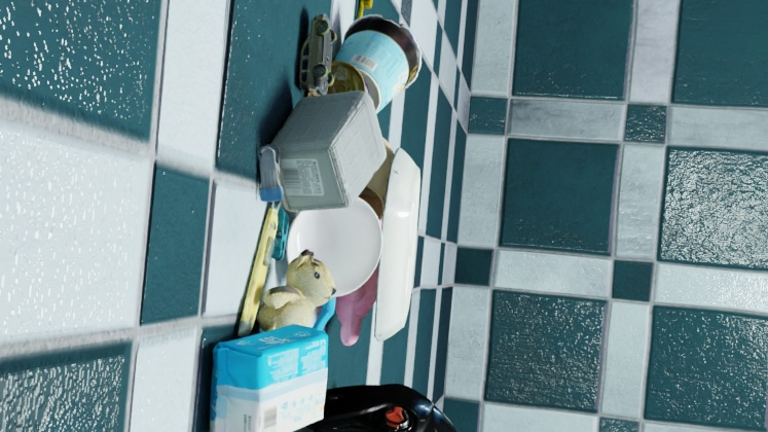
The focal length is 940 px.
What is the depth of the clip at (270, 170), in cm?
94.3
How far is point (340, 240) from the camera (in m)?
1.042
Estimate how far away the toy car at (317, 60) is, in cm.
106.0
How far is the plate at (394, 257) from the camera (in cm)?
124.7
